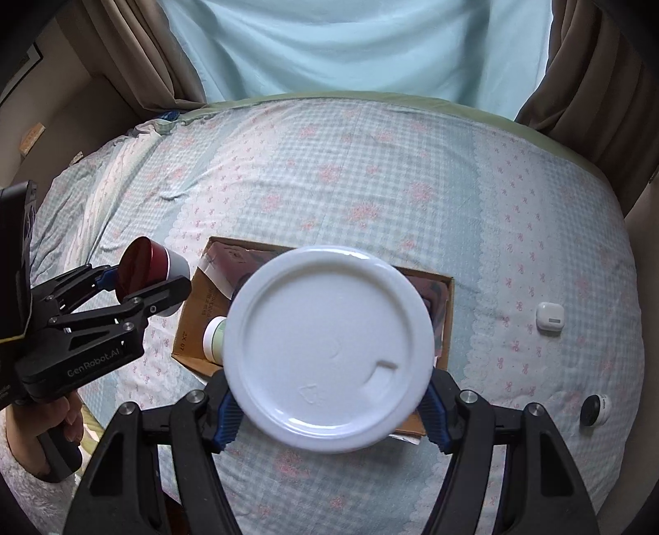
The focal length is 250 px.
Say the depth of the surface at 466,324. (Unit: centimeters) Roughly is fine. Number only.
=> 32
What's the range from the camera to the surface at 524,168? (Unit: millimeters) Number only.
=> 374
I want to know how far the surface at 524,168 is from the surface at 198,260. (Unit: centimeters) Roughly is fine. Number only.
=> 69
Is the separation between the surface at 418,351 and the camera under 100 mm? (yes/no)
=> yes
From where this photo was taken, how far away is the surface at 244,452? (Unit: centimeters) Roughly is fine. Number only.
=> 30
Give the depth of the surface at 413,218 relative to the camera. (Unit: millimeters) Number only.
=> 381
